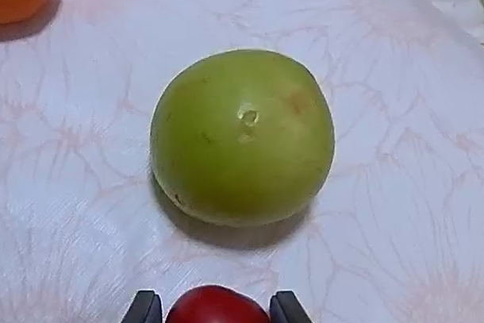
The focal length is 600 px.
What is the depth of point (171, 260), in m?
0.178
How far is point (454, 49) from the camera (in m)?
0.235
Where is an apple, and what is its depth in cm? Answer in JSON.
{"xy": [240, 126], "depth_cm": 15.3}
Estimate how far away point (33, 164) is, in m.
0.181
